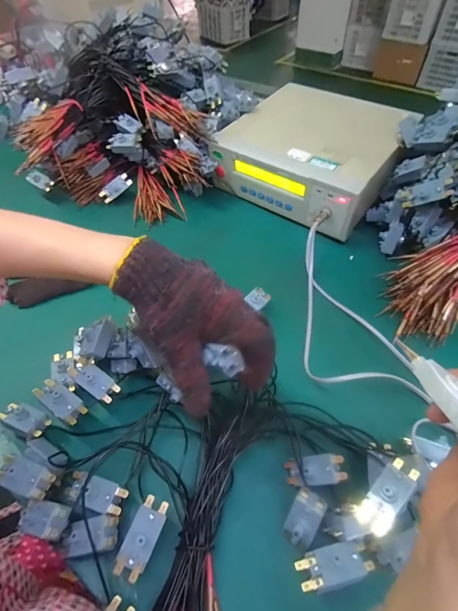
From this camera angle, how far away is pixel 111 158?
68.0 cm

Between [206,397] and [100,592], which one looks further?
[100,592]

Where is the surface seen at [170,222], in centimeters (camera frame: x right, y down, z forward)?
(-11.2, -15.9, 63.8)

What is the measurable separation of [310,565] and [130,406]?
9.92 inches

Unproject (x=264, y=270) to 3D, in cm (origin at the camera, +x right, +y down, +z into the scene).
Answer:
(6.3, -6.2, 58.7)

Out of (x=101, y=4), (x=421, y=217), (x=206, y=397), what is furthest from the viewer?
(x=101, y=4)

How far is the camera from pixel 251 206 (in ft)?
2.125

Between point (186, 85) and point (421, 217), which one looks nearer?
point (421, 217)

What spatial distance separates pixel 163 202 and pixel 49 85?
0.315m

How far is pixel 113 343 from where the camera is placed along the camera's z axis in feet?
1.365

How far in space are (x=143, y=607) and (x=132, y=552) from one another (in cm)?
5.4

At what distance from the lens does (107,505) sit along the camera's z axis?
32.3cm

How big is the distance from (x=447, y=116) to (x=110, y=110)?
0.588 metres

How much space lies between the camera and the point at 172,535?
1.103 feet

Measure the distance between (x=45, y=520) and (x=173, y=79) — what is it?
0.766 m

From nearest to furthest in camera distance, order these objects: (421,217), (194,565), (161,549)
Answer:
(194,565) < (161,549) < (421,217)

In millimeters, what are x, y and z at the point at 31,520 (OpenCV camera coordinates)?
(-181, 197, 304)

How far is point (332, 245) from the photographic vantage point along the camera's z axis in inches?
22.73

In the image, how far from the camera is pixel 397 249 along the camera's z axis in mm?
543

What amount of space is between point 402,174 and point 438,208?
3.66 inches

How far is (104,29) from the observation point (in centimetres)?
70.3

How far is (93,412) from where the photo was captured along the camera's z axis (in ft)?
1.324

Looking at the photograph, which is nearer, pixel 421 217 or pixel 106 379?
pixel 106 379
